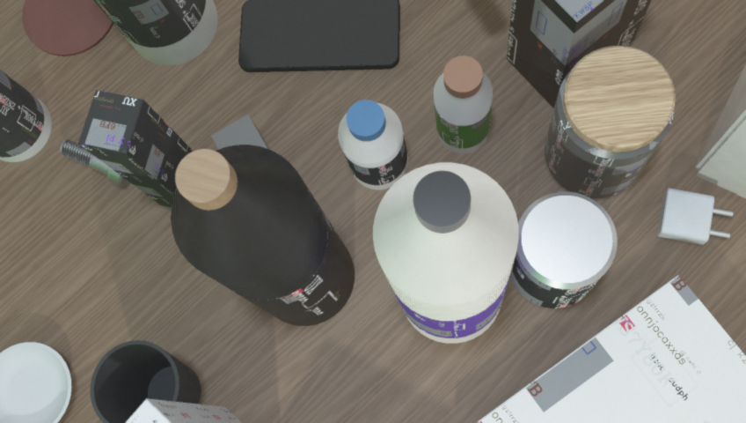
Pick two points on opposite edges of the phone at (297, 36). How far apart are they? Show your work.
True span: about 15.1 cm
Edges: (240, 36), (399, 36)
Apparent span = 399 - 240 = 159 px
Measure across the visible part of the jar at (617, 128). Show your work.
True span: about 8.2 cm
Edges: (560, 89), (653, 152)
Apparent span = sqrt((653 - 560)^2 + (152 - 89)^2) = 112 px
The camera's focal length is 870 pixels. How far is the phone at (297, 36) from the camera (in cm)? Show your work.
Depth = focal length * true span / apparent span = 870 * 15.1 / 159 = 82.6 cm
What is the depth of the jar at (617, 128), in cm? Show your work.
Depth = focal length * true span / apparent span = 870 * 8.2 / 112 = 63.7 cm
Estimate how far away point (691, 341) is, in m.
0.688
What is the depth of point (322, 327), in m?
0.752
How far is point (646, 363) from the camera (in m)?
0.687
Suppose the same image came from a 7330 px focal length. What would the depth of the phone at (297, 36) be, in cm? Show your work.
Depth = focal length * true span / apparent span = 7330 * 15.1 / 159 = 696.1 cm
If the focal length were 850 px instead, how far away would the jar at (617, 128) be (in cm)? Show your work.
Depth = focal length * true span / apparent span = 850 * 8.2 / 112 = 62.2 cm
